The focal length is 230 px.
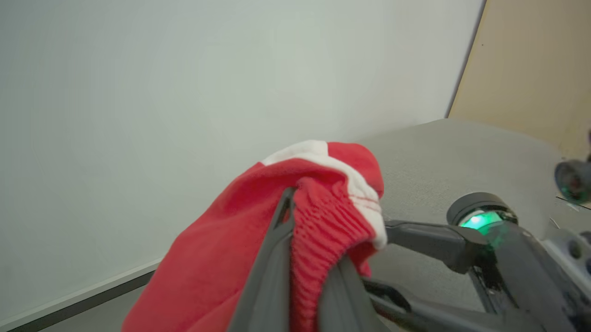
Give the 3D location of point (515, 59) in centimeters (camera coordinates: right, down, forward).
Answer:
(109.8, -58.5, 106.4)

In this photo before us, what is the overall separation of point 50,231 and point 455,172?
93.9 cm

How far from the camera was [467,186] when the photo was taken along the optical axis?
51.2 cm

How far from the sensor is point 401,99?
107.6cm

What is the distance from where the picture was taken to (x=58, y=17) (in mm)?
339

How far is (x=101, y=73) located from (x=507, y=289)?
0.61 meters

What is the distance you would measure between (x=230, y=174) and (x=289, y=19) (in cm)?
45.0

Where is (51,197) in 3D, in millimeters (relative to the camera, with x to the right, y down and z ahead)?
(-487, 42, 423)

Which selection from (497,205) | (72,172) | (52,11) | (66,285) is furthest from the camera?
(66,285)

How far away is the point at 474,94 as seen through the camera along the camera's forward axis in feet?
4.16

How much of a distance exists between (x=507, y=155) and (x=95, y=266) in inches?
47.03

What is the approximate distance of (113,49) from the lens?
15.74 inches

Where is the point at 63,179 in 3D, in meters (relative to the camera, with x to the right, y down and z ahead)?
(-0.461, 0.007, 0.426)

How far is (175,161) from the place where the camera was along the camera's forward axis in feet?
1.81

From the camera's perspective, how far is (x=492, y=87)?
118.3 centimetres

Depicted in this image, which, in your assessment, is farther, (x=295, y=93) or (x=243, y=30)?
(x=295, y=93)

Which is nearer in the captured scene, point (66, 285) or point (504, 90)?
point (66, 285)

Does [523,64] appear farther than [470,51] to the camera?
No

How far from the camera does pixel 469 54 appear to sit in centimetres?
133.1

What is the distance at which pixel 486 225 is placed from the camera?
0.489ft

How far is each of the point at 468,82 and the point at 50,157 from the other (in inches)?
71.61

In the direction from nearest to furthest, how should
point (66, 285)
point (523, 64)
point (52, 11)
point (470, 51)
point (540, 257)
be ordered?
point (540, 257) < point (52, 11) < point (66, 285) < point (523, 64) < point (470, 51)

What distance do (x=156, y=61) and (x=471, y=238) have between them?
571 millimetres
